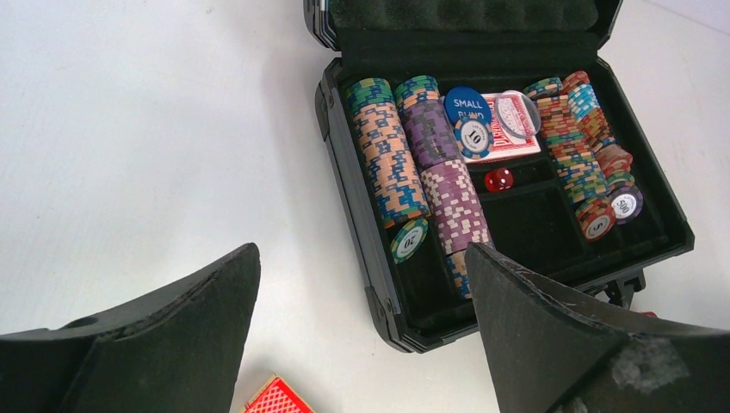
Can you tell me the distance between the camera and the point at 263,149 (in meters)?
0.286

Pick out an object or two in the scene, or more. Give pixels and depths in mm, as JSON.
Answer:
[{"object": "red card box", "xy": [510, 125], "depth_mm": 341}, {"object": "red die", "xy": [498, 179], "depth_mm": 324}, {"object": "blue small-blind button", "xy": [467, 105], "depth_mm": 331}]

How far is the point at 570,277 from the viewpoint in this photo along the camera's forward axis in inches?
11.83

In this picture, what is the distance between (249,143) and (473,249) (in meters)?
0.205

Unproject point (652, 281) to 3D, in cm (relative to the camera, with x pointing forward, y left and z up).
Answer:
(38.2, -29.9, -7.7)

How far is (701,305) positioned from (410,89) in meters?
0.393

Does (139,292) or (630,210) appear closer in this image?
(139,292)

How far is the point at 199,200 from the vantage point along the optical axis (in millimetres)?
259

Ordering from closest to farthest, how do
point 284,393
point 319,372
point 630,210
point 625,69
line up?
1. point 284,393
2. point 319,372
3. point 630,210
4. point 625,69

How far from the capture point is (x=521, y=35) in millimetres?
343

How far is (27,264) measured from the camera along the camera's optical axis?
21.6cm

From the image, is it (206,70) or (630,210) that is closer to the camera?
(206,70)

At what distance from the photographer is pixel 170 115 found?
0.887 feet

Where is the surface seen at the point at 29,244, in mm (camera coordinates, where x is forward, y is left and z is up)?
(219, 201, -22)

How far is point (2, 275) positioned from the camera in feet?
0.690

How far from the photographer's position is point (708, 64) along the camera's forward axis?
1.863 ft

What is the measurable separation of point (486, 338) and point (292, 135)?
8.87 inches

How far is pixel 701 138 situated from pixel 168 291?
65.5 centimetres
